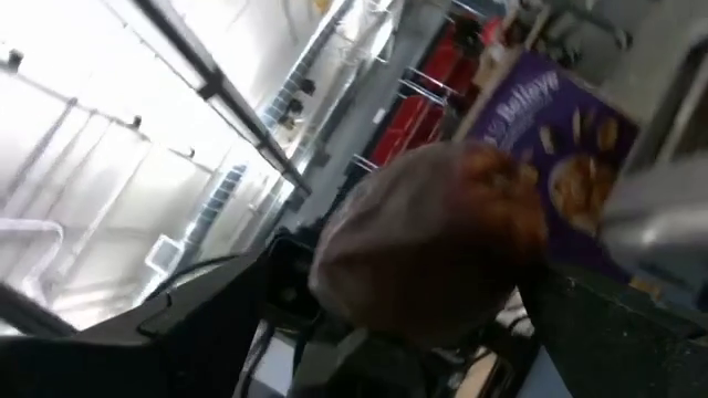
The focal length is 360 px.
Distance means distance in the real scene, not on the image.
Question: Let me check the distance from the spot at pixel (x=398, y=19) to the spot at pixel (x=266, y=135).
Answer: 301 cm

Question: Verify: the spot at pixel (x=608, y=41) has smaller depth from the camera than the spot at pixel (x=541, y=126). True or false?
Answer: false

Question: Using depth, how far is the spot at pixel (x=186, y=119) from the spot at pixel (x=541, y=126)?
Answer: 342 cm

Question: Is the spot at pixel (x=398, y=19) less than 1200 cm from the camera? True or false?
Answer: true

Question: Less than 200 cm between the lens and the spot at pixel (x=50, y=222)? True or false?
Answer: false

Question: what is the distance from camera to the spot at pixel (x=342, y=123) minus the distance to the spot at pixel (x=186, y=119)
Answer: 161 cm

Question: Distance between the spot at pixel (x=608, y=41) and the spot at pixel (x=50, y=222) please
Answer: 488 cm

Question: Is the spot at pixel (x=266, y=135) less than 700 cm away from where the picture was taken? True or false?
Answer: true

